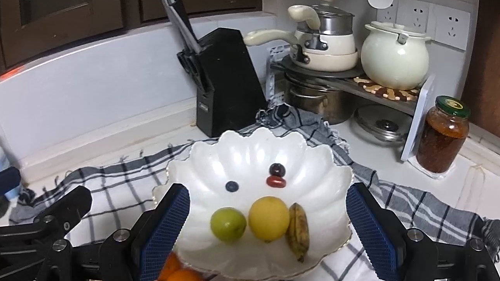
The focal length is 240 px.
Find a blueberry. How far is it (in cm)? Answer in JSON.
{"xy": [232, 186], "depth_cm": 38.0}
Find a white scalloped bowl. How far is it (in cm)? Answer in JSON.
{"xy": [225, 152], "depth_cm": 41.9}
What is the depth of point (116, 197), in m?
0.361
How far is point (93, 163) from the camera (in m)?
0.436
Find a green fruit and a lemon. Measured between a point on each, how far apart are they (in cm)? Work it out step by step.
Green fruit: pixel (228, 223), depth ≈ 28.2 cm
Lemon: pixel (269, 219), depth ≈ 28.4 cm
Difference across the image ≈ 5.2 cm
Depth difference = 28.4 − 28.2 = 0.2 cm
Distance = √(difference across the image² + depth difference²) = √(5.2² + 0.2²) = 5.2 cm
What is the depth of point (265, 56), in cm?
61.2
